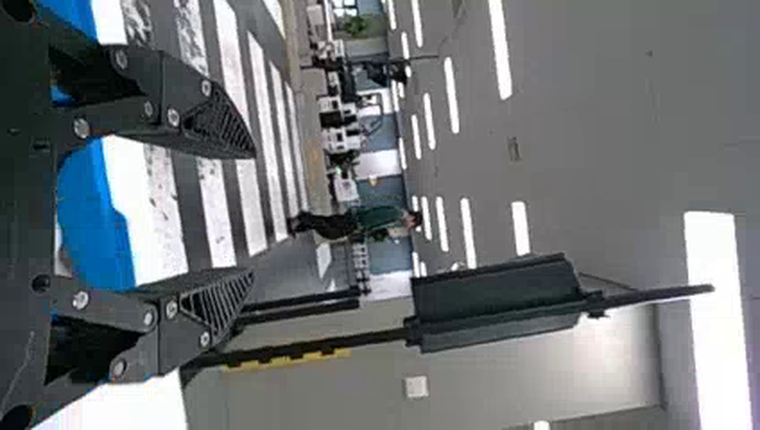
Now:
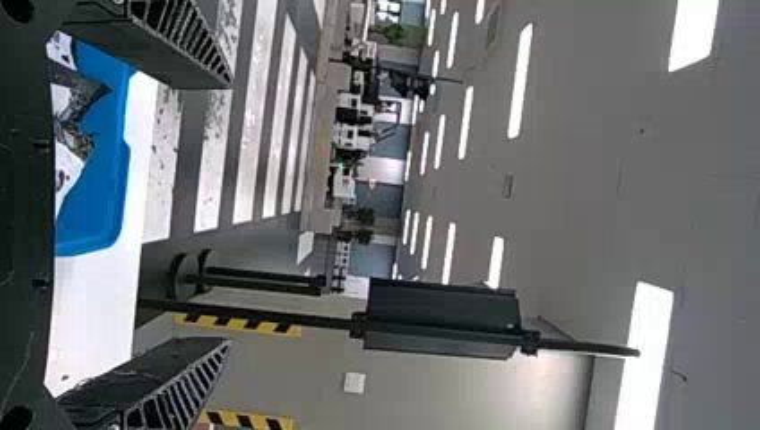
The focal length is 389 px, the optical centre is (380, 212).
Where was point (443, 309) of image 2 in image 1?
[495, 292]
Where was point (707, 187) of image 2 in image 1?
[743, 93]
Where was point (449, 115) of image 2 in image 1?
[432, 92]
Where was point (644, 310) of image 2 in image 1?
[700, 242]
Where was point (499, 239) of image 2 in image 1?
[518, 204]
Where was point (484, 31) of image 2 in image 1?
[448, 0]
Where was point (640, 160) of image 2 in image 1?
[656, 85]
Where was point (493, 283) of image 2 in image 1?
[525, 251]
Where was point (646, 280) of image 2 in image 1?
[695, 209]
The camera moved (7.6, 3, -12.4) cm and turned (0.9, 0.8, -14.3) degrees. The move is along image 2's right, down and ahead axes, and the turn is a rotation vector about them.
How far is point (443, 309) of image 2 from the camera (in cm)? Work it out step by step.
In image 1: (495, 292)
Lens distortion: small
Without the rotation = (495, 292) rotated by (-0.9, -0.8, 14.3) degrees = (466, 323)
Shift in x = 466 - 443 = 23 px
Pixels from centre = 466 - 380 = 86 px
Depth = (focal length * move right - pixels from centre * move ahead) / shift = (389 * 7.6 - 86 * (-12.4)) / 23 = (2956.4 - (-1066.4)) / 23 = 4022.8 / 23 = 174.9 cm
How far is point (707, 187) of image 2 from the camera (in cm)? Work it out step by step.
In image 1: (743, 93)
Lens distortion: small
Without the rotation = (743, 93) rotated by (-0.9, -0.8, 14.3) degrees = (749, 192)
Shift in x = 749 - 707 = 42 px
Pixels from centre = 749 - 380 = 369 px
Depth = (focal length * move right - pixels from centre * move ahead) / shift = (389 * 7.6 - 369 * (-12.4)) / 42 = (2956.4 - (-4575.6)) / 42 = 7532 / 42 = 179.3 cm
